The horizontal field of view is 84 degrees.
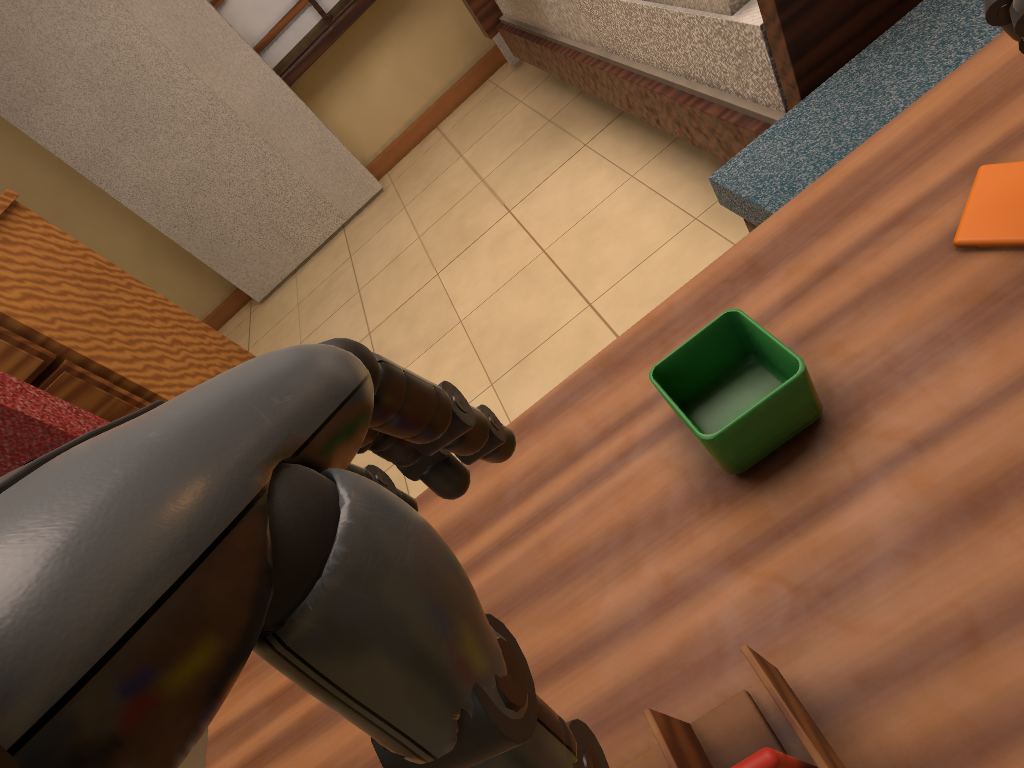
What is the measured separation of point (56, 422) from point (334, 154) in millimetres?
2511

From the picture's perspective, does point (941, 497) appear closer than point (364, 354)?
No

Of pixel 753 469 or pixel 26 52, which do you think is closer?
pixel 753 469

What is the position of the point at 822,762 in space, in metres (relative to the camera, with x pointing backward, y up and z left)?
(-0.242, -0.161, -0.132)

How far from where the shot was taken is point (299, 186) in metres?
3.33

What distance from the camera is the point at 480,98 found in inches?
133.55

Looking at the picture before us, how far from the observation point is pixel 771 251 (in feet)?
1.61

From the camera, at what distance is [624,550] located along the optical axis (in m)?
0.42

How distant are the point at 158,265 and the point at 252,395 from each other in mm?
4229

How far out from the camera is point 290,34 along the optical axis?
307.7cm

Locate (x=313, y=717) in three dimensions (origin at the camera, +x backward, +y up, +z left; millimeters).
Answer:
(-505, -297, 177)

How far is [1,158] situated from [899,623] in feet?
13.93

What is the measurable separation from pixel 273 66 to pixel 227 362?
1979 mm

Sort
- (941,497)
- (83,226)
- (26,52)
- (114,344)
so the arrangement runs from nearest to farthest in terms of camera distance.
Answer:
1. (941,497)
2. (114,344)
3. (26,52)
4. (83,226)

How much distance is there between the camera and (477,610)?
0.10 meters

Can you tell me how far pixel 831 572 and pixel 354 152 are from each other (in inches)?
149.72

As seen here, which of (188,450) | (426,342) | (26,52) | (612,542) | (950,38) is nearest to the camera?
(188,450)

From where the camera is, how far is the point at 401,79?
343.2 centimetres

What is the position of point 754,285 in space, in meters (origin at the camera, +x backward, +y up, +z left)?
(-0.481, 0.083, -0.205)

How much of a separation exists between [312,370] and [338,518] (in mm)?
35

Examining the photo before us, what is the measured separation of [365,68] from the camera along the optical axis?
3.34 metres

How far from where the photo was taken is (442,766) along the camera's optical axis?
96mm

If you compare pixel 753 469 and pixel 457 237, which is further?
pixel 457 237
